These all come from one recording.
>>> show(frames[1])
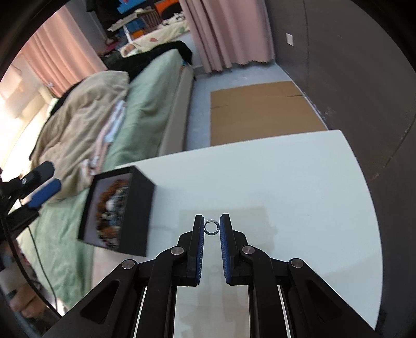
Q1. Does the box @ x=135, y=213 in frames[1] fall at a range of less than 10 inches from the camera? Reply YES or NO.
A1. YES

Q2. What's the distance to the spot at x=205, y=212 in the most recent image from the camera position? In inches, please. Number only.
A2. 8.0

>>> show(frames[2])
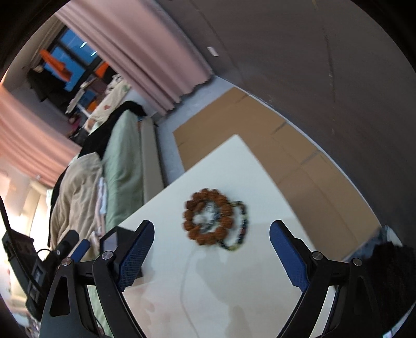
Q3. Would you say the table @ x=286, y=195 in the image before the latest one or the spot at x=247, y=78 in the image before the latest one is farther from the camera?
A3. spot at x=247, y=78 in the image before the latest one

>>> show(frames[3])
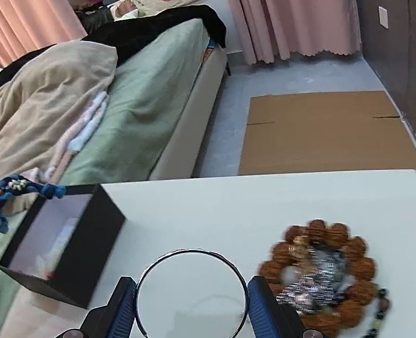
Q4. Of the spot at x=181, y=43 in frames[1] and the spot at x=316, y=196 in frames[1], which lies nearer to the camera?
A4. spot at x=316, y=196 in frames[1]

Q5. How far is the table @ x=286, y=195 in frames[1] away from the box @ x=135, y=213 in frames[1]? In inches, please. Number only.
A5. 7.5

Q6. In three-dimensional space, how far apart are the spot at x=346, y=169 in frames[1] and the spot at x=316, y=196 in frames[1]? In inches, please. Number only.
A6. 2.7

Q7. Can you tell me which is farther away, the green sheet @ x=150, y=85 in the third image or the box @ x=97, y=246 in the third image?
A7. green sheet

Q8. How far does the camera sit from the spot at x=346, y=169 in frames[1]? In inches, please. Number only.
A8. 6.4

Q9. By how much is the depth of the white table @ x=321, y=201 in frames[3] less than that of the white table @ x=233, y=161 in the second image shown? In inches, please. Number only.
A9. 1.7

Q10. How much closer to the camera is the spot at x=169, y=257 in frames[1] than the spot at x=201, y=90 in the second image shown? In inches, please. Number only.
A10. 55.7

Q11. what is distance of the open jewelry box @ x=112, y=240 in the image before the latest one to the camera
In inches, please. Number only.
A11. 13.1

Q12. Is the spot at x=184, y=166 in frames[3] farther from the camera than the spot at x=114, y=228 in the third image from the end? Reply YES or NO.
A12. YES

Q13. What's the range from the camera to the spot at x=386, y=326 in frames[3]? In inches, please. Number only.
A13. 5.5

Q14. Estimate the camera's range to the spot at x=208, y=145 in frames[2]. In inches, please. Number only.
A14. 40.8

